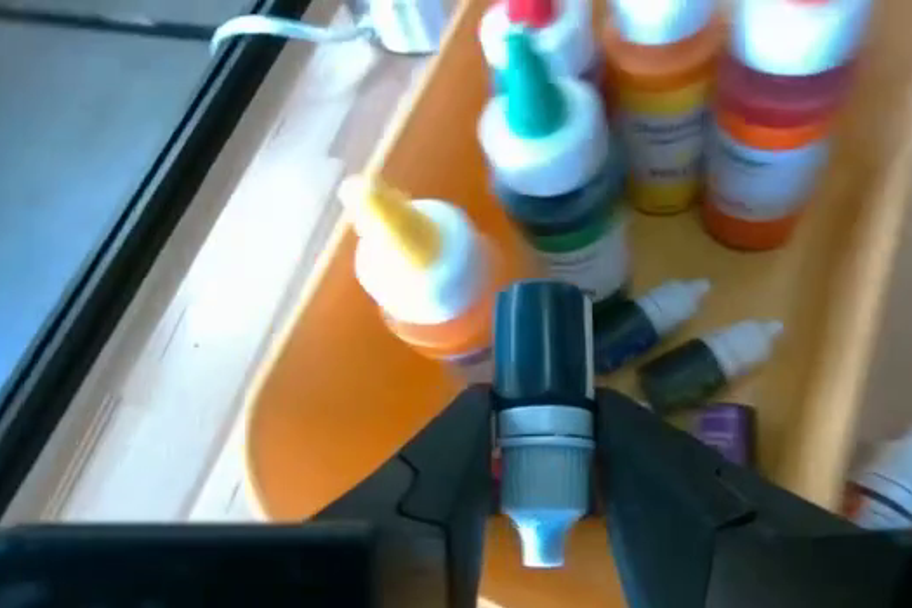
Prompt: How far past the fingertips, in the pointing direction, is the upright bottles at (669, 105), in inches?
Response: 3.4

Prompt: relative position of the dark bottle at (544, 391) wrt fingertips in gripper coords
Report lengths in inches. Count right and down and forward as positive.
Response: (-0.1, -0.4, -0.4)

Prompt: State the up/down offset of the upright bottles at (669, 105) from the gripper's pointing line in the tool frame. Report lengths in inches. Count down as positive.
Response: -2.3

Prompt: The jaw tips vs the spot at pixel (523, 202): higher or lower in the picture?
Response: lower

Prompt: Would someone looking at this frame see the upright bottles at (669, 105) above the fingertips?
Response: yes

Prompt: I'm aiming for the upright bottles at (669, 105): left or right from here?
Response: right

